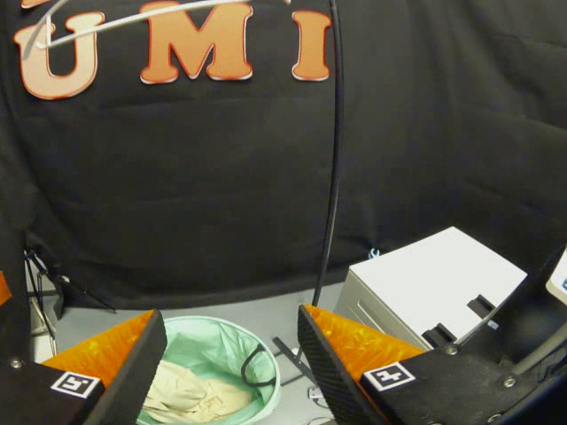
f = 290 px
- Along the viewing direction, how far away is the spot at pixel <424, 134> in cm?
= 124
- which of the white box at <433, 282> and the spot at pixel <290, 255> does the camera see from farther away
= spot at pixel <290, 255>
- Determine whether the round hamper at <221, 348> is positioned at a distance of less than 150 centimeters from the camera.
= yep
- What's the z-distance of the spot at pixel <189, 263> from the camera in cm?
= 122
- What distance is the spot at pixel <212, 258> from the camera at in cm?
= 124
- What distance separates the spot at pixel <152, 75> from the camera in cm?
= 74
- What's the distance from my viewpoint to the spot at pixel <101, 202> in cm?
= 93
